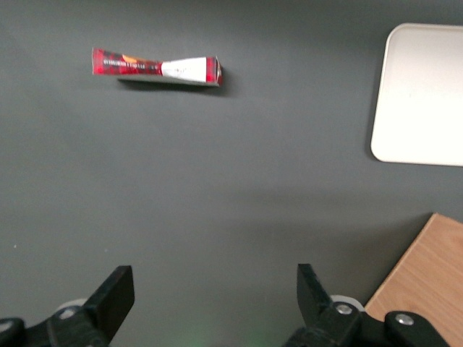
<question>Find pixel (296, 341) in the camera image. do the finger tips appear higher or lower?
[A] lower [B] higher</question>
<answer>B</answer>
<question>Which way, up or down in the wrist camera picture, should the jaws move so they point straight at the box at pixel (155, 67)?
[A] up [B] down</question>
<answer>A</answer>
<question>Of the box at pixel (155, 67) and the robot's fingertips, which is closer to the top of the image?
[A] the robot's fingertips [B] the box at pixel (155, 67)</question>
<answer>B</answer>
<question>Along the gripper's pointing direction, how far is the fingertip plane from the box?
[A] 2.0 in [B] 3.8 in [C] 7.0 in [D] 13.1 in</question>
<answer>D</answer>
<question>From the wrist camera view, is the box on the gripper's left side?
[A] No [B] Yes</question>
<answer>B</answer>
